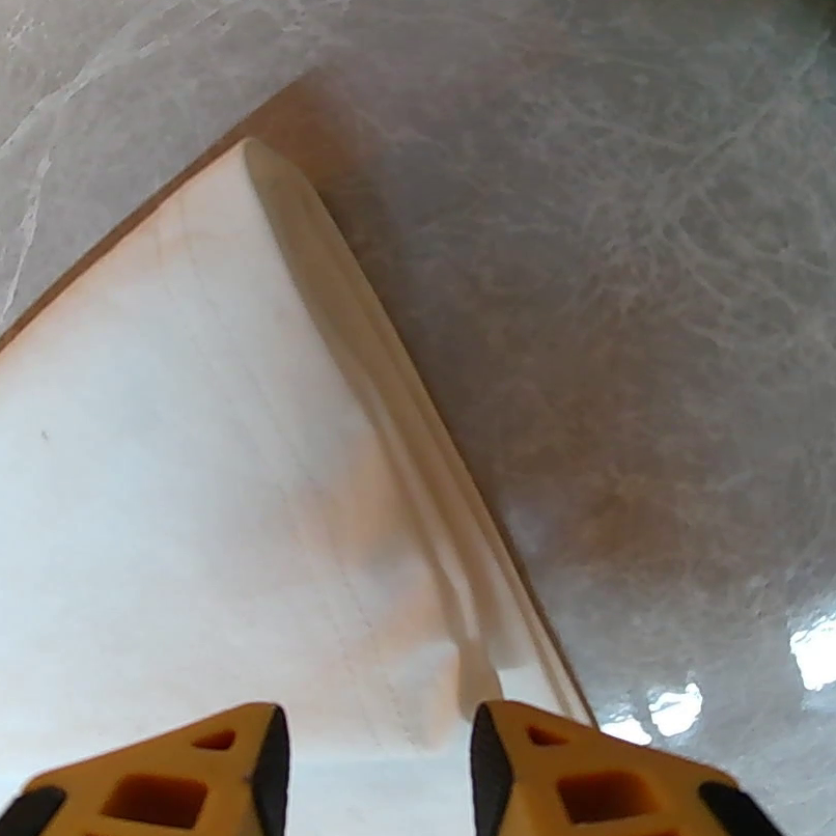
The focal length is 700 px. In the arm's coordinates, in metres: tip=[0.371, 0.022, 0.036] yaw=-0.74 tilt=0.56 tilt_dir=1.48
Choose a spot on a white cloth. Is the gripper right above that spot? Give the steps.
White cloth: at (201, 496)
Spot straight below the gripper: (426, 632)
Offset right in the image ≈ -0.046 m
Offset up in the image ≈ 0.020 m
Image right, in the arm's axes = (cos(yaw), sin(yaw)) = (cos(-0.74), sin(-0.74)) = (0.738, -0.674)
Image up, in the arm's axes = (-sin(yaw), cos(yaw)) = (0.674, 0.738)
Move = offset right × image right + offset up × image up = -0.046 × (0.738, -0.674) + 0.020 × (0.674, 0.738) = (-0.020, 0.046) m
Goal = tip + move = (0.371, 0.022) + (-0.020, 0.046) = (0.351, 0.068) m
Distance to move = √((-0.020)² + 0.046²) = 0.050 m
Lined up (within 0.02 m)? 0.050 ≥ 0.02, so no
